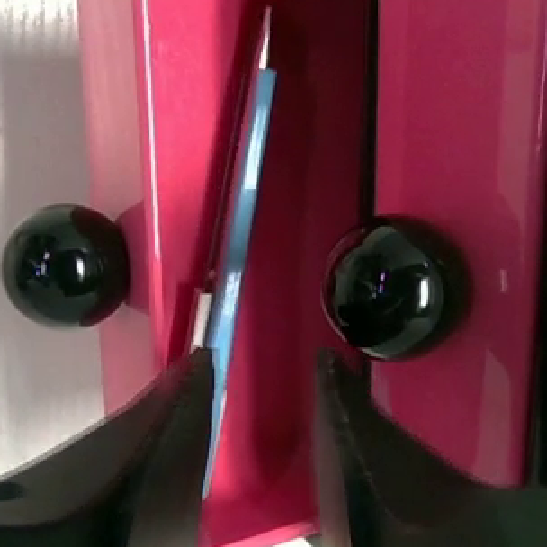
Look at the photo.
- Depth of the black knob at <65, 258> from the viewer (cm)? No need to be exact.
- Somewhere near 16cm.
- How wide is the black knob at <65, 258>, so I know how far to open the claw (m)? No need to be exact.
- I'd put it at 0.03m.
